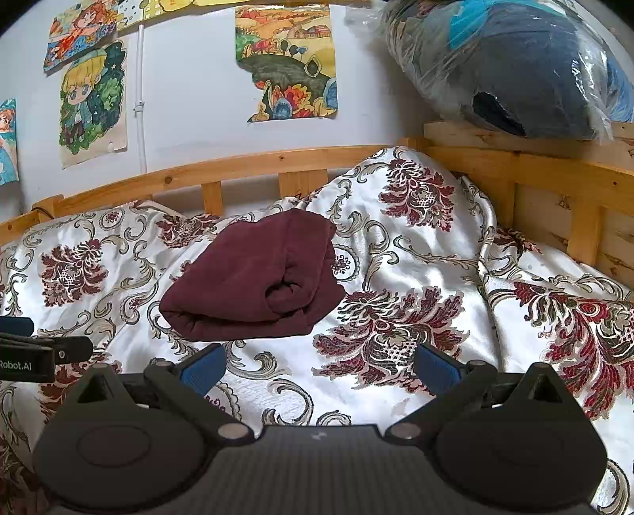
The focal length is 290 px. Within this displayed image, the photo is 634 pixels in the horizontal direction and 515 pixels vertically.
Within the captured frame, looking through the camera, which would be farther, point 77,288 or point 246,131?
point 246,131

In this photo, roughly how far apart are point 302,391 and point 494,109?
17.43 inches

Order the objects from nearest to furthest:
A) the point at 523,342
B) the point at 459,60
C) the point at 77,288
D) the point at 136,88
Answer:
1. the point at 523,342
2. the point at 459,60
3. the point at 77,288
4. the point at 136,88

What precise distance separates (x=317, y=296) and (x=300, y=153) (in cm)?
42.9

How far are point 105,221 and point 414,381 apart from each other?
675mm

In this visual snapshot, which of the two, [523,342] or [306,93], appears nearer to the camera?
[523,342]

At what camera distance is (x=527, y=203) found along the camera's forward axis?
39.8cm

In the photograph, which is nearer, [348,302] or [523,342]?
[523,342]

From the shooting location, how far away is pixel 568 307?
0.598 feet

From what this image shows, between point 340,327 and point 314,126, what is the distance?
57.6cm

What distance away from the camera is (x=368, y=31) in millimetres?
595

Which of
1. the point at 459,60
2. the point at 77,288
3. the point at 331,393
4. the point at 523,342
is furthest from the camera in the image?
the point at 77,288

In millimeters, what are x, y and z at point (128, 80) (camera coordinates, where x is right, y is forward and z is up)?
(-525, 541, 533)

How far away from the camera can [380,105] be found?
69.1cm

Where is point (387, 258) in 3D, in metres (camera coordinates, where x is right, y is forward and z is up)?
(0.092, 0.403, 0.023)

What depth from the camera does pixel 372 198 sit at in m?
0.509

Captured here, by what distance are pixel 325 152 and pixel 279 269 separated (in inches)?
16.67

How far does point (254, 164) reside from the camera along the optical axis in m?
0.642

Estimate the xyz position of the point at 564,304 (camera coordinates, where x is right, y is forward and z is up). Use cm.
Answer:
(20.7, 18.6, -2.4)

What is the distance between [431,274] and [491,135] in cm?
34.4

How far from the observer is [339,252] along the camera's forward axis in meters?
0.470

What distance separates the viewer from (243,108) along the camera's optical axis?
25.43 inches

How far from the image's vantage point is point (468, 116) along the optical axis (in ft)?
1.355
